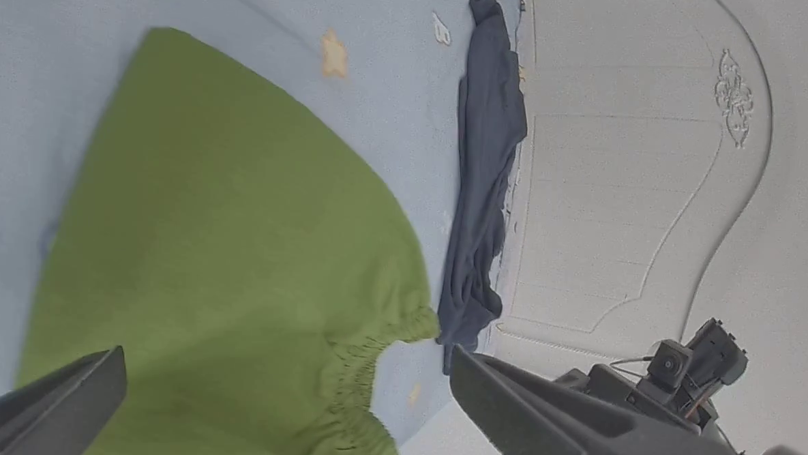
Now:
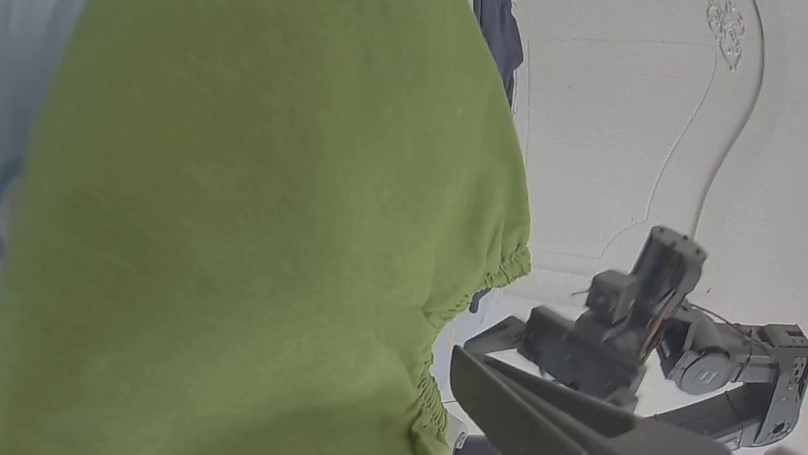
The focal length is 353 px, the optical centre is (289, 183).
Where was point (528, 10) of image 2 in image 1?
[539, 85]
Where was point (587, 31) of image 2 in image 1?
[594, 106]
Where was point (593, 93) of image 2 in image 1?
[597, 169]
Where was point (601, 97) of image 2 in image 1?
[605, 172]
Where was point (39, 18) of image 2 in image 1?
[73, 163]
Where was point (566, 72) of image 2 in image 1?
[571, 147]
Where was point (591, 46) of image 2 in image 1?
[597, 121]
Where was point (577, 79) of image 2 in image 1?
[582, 154]
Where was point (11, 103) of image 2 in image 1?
[58, 205]
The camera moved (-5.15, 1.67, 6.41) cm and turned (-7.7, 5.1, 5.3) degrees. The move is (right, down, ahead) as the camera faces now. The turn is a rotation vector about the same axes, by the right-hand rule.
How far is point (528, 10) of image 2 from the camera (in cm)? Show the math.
Same point in image 1: (539, 85)
Lens distortion: too large to triangulate
Depth: about 72.6 cm
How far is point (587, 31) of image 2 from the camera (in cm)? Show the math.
Same point in image 1: (594, 106)
Lens distortion: too large to triangulate
Depth: about 63.0 cm
